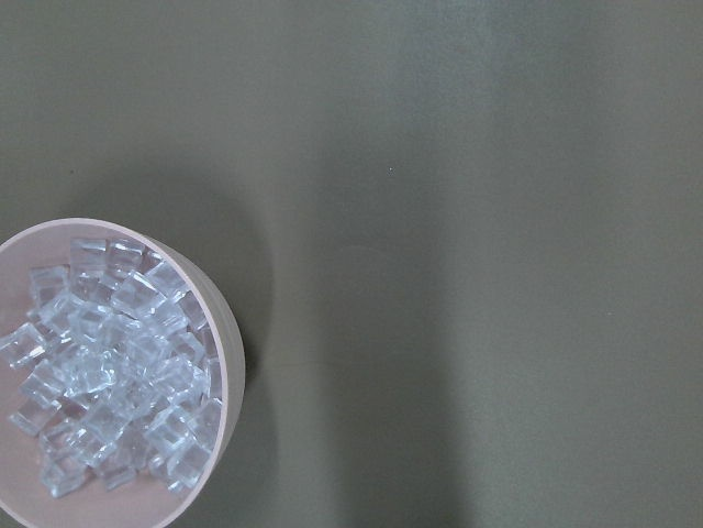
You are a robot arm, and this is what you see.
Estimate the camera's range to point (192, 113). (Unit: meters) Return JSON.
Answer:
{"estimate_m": 0.393}
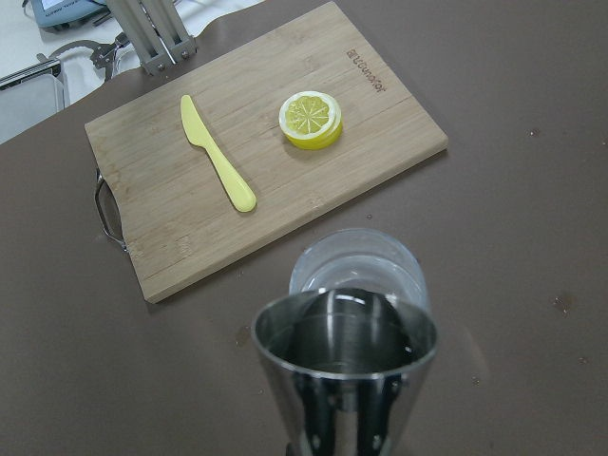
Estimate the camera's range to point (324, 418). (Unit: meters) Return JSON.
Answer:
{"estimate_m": 0.188}
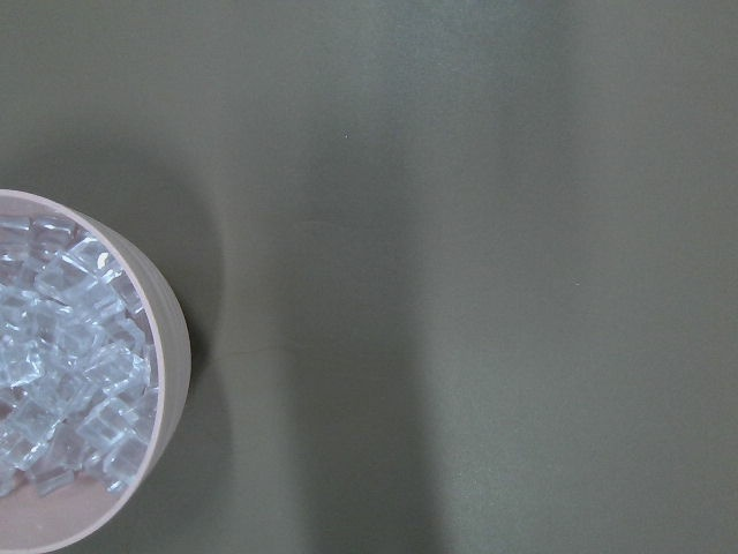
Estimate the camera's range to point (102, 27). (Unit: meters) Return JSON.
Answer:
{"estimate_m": 0.375}
